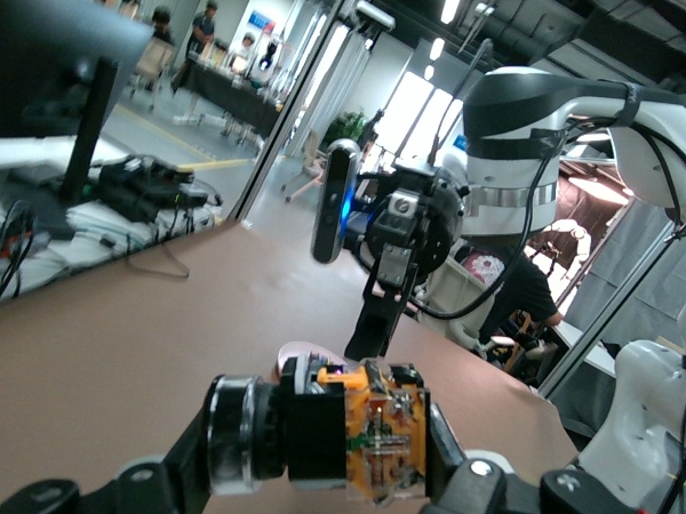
depth of the switch @ column 349, row 440:
13 cm
distance the point at column 216, row 396 to the point at column 547, row 171:
43 cm
viewer distance to the point at column 671, row 199:
49 cm
distance camera to the point at column 186, row 219:
130 cm
